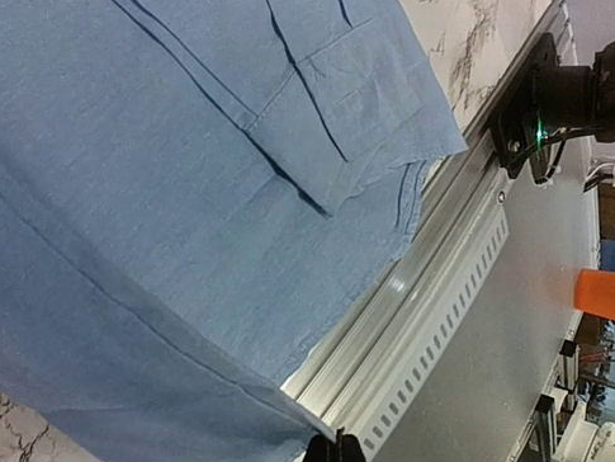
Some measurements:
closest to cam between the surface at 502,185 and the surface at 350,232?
The surface at 350,232.
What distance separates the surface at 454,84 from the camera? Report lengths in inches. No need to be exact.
11 inches.
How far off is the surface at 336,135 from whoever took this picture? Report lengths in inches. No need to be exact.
8 inches.
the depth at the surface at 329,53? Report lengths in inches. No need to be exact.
8 inches.
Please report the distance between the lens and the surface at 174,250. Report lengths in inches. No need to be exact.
6 inches.
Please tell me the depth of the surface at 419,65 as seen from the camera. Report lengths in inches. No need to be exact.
9 inches.
